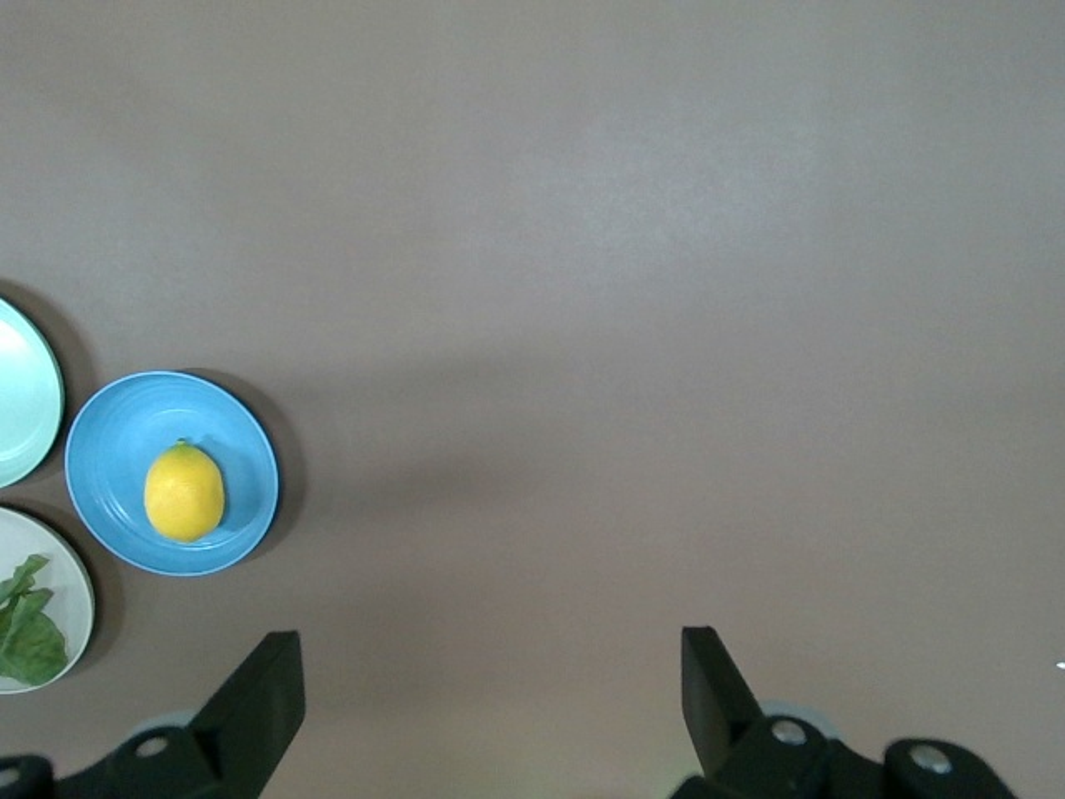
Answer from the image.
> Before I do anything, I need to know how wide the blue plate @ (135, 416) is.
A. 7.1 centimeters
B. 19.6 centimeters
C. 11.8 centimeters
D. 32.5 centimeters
B
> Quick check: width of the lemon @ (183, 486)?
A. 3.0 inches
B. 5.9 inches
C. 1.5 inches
A
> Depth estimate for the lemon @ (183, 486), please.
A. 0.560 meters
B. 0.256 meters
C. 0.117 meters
A
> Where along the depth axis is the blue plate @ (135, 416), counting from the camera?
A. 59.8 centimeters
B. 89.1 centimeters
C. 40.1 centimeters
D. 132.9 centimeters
A
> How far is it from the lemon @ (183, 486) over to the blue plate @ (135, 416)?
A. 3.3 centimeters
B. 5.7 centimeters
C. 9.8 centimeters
C
